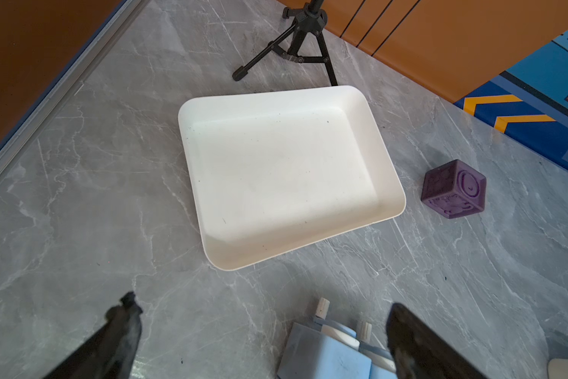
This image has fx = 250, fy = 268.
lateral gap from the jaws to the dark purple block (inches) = right 10.4
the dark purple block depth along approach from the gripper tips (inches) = 9.8
